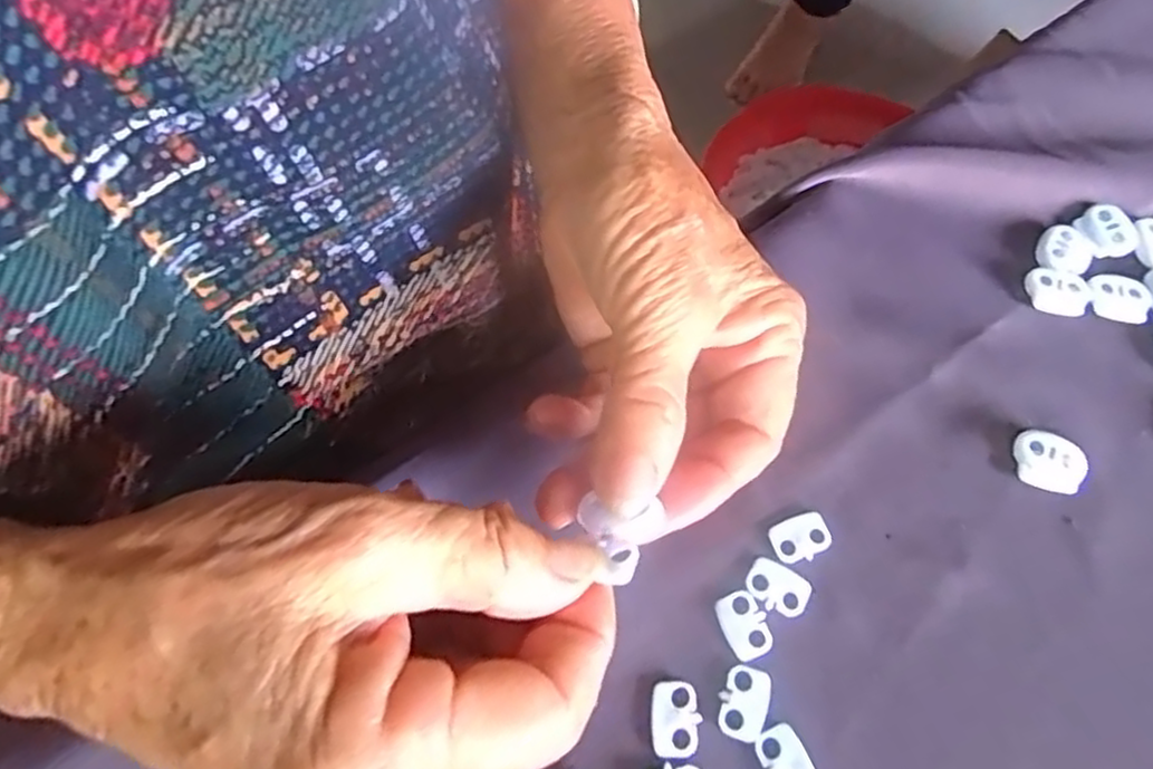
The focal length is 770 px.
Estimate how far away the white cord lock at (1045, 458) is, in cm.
25.4
